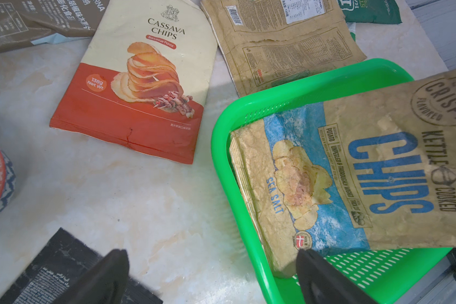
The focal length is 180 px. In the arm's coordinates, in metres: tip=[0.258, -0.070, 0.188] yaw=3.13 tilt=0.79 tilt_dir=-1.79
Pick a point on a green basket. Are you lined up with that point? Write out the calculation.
Green basket: at (387, 271)
Going straight down, the gripper lands at: (181, 225)
Offset right in the image ~ 0.243 m
Offset up in the image ~ -0.046 m
Image right, in the arm's axes = (cos(yaw), sin(yaw)) = (cos(3.13), sin(3.13)) = (-1.000, 0.012)
Image up, in the arm's axes = (-sin(yaw), cos(yaw)) = (-0.012, -1.000)
Move = offset right * image right + offset up * image up = 0.243 * (-1.000, 0.012) + (-0.046) * (-0.012, -1.000) = (-0.242, 0.049) m
Target = tip + move = (0.258, -0.070) + (-0.242, 0.049) = (0.016, -0.021) m
Distance to move = sqrt((-0.242)**2 + 0.049**2) = 0.247 m
Lined up (within 0.02 m)? 0.247 >= 0.02, so no
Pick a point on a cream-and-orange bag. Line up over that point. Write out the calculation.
Cream-and-orange bag: at (133, 102)
Going straight down, the gripper lands at: (181, 225)
Offset right in the image ~ -0.080 m
Offset up in the image ~ 0.163 m
Image right, in the arm's axes = (cos(yaw), sin(yaw)) = (cos(3.13), sin(3.13)) = (-1.000, 0.012)
Image up, in the arm's axes = (-sin(yaw), cos(yaw)) = (-0.012, -1.000)
Move = offset right * image right + offset up * image up = -0.080 * (-1.000, 0.012) + 0.163 * (-0.012, -1.000) = (0.078, -0.164) m
Target = tip + move = (0.258, -0.070) + (0.078, -0.164) = (0.336, -0.234) m
Distance to move = sqrt(0.078**2 + (-0.164)**2) = 0.182 m
Already lined up (within 0.02 m)? 0.182 >= 0.02, so no
